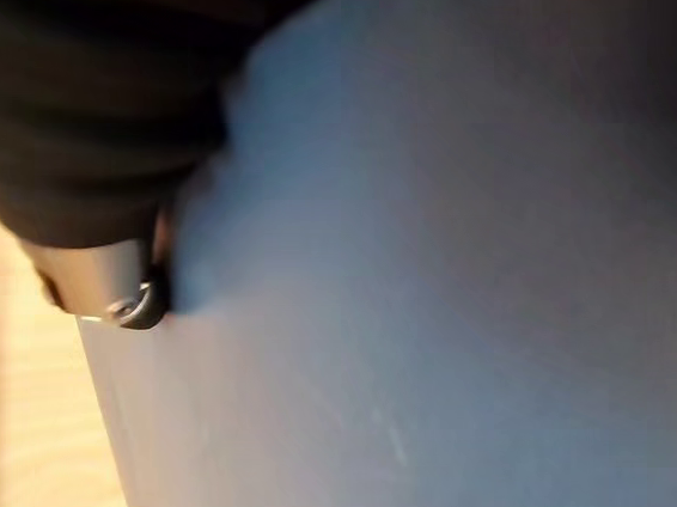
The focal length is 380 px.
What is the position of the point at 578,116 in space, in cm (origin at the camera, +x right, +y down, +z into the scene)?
(2.9, -1.6, 4.8)

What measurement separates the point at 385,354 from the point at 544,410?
2.6 cm

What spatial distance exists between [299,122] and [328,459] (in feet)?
0.240

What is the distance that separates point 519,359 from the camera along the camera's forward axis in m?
0.056

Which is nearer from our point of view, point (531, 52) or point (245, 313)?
point (531, 52)

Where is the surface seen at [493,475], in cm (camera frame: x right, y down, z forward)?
(2.5, 3.6, 6.0)

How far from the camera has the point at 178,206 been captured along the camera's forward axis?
104mm

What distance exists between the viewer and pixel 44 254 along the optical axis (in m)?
0.086

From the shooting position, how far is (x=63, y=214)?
7.5 centimetres

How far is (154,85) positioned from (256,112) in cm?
2.0

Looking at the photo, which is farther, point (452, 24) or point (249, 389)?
point (249, 389)

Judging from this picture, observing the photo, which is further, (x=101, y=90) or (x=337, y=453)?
(x=337, y=453)

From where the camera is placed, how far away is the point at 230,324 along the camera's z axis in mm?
99

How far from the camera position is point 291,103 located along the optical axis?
0.073 metres

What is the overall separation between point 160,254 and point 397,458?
3.50 inches

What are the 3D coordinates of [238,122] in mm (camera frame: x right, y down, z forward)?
(-22, -28, 83)

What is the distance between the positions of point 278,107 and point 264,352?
5.6 cm

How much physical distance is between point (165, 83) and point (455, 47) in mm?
48

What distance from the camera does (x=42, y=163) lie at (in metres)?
0.065

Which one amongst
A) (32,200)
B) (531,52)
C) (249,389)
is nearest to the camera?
(531,52)

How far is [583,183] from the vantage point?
4.9cm

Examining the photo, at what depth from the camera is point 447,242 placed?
6.0cm

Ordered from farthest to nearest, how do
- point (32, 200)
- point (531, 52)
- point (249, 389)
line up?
1. point (249, 389)
2. point (32, 200)
3. point (531, 52)
